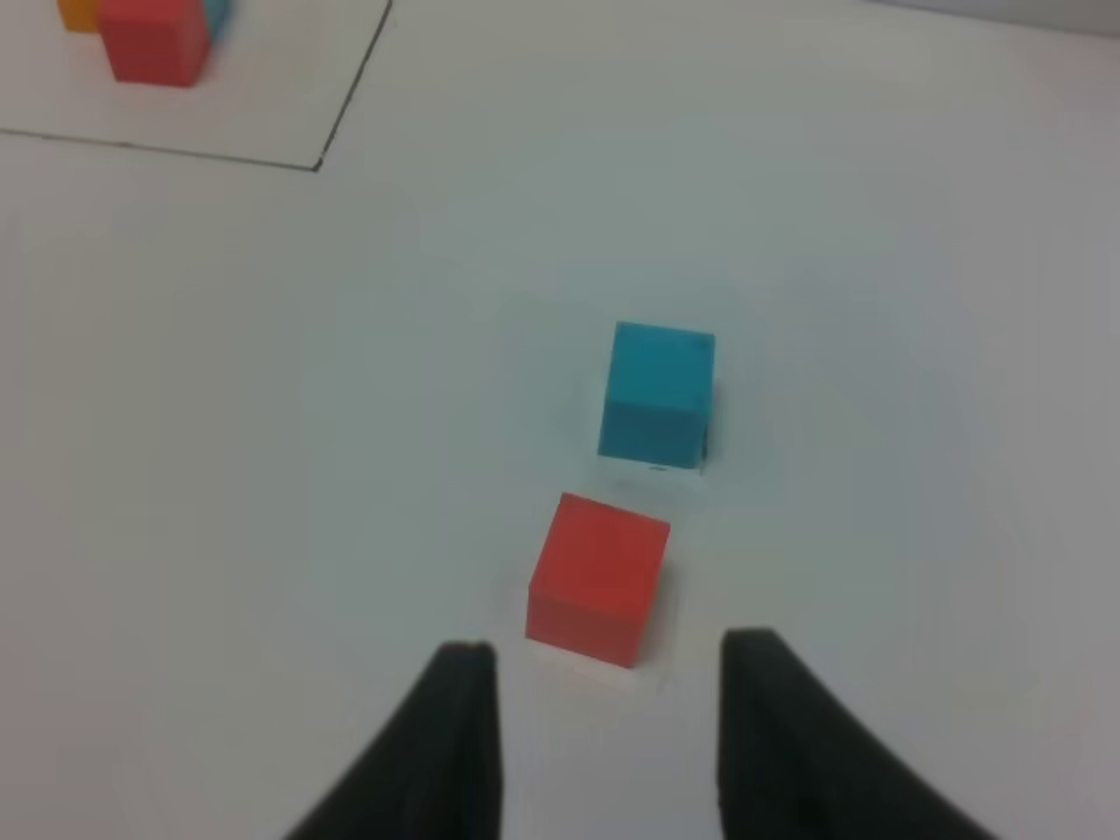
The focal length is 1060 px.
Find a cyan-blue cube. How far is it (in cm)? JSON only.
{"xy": [657, 391], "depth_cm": 41.1}
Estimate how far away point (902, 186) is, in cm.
56.3
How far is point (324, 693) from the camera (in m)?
0.367
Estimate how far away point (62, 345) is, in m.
0.450
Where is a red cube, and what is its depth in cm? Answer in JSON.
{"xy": [601, 580], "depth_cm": 36.3}
